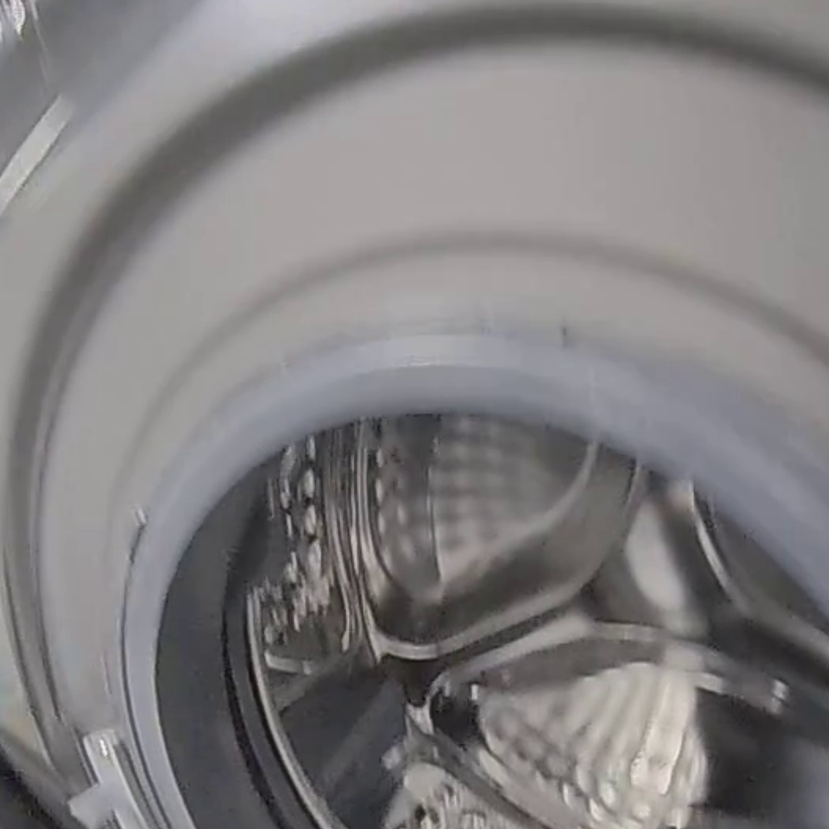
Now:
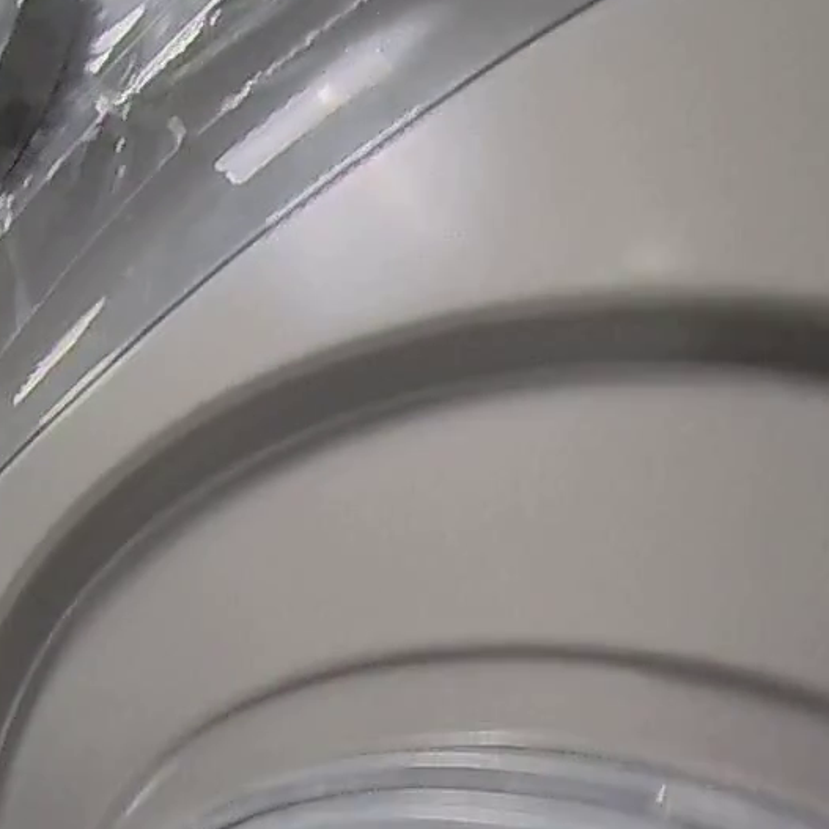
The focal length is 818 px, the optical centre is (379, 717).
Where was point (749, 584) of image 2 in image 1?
[536, 178]
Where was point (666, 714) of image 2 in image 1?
[497, 273]
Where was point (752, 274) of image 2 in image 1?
out of view
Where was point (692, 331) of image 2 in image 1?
[482, 26]
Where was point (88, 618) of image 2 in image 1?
[113, 290]
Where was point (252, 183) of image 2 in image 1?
out of view
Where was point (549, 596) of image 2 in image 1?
[419, 208]
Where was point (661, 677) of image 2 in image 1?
[492, 249]
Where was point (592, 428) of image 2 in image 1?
[432, 95]
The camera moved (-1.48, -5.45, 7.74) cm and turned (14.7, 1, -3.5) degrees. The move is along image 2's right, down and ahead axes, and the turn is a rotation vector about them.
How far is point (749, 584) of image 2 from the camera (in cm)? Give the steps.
Match in image 1: (536, 178)
Lens distortion: too large to triangulate
Depth: about 11.0 cm
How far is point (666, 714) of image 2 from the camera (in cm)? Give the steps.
Match in image 1: (497, 273)
Lens distortion: too large to triangulate
Depth: about 12.2 cm
